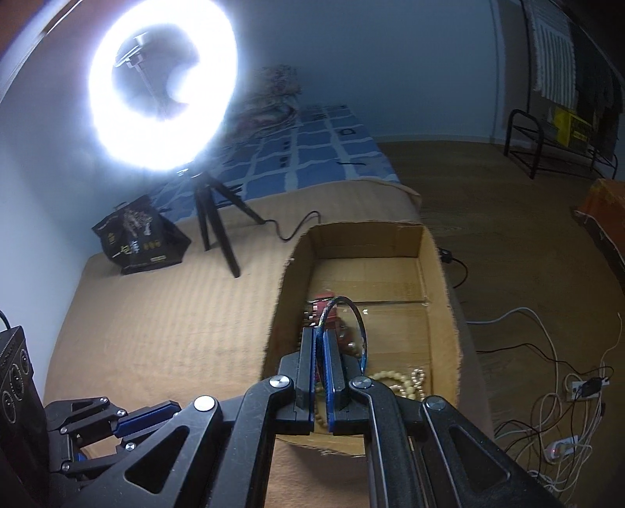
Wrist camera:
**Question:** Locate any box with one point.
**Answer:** <445, 313>

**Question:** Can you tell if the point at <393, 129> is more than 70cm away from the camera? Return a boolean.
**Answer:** true

